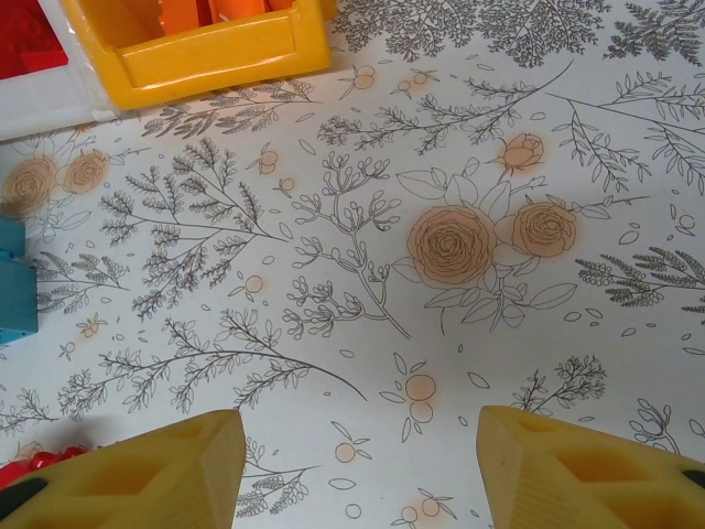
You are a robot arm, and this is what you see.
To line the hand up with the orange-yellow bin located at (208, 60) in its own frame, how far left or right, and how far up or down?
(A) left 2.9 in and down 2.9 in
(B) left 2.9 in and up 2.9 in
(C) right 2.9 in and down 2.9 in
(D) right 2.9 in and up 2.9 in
(B)

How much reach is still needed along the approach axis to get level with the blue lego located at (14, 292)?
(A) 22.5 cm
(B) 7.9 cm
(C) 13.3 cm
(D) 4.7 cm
(C)

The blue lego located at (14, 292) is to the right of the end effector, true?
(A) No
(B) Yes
(A)

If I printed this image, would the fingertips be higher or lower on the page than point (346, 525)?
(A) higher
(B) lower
(A)

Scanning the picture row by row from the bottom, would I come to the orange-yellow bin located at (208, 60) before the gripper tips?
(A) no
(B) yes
(A)

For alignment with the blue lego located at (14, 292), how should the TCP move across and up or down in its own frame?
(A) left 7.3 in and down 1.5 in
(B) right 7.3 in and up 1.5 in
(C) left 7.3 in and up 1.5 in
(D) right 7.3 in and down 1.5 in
(A)

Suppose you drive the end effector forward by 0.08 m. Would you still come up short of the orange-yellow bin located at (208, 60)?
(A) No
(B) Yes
(B)

